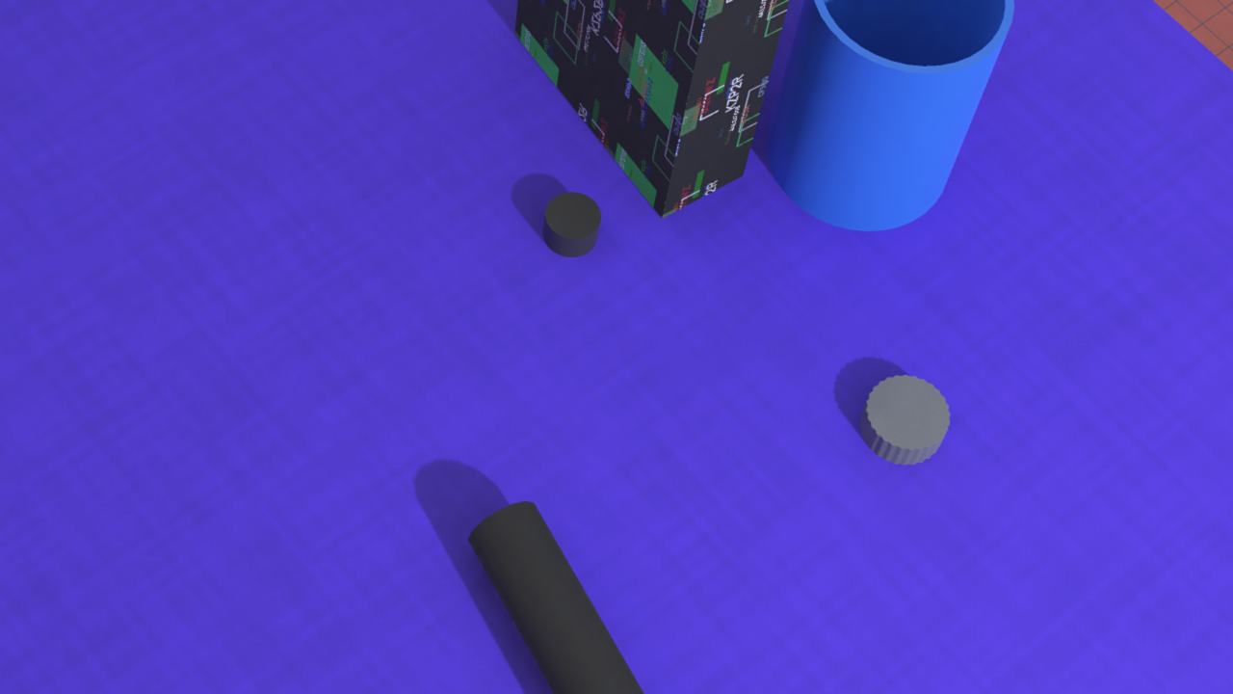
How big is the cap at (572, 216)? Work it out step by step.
Actual size ≈ 2.3 cm
Endpoints: (567, 257), (576, 193)
Size in pixels = √((576 − 567)² + (257 − 193)²) = 65 px
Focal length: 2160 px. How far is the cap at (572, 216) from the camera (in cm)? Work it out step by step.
Depth = focal length × actual size ÷ size in pixels = 2160 × 2.3 ÷ 65 = 76.4 cm
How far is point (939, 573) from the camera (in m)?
0.721
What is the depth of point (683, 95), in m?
0.720
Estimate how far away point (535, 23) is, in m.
0.795
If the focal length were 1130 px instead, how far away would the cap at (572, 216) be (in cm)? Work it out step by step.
Depth = focal length × actual size ÷ size in pixels = 1130 × 2.3 ÷ 65 = 40.0 cm
